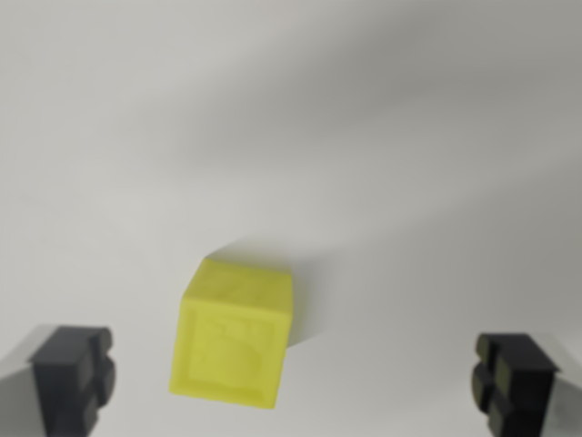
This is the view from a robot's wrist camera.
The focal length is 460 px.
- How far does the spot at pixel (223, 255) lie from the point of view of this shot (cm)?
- 27.2 centimetres
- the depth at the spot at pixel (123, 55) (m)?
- 0.243 metres
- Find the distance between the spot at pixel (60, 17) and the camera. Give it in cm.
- 23.8 centimetres
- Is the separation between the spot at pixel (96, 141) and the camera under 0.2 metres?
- no
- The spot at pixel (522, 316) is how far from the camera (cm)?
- 28.3 centimetres
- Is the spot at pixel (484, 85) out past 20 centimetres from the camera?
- yes
